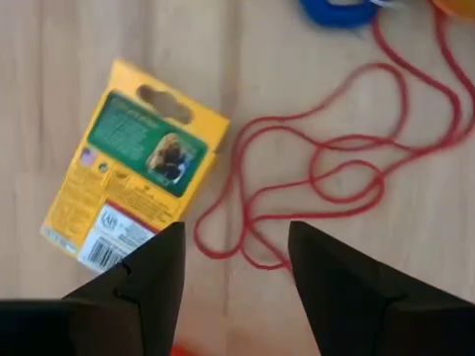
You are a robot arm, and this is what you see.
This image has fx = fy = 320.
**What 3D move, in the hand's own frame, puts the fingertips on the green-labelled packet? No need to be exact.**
left: 5 centimeters; up: 0 centimeters; forward: 7 centimeters

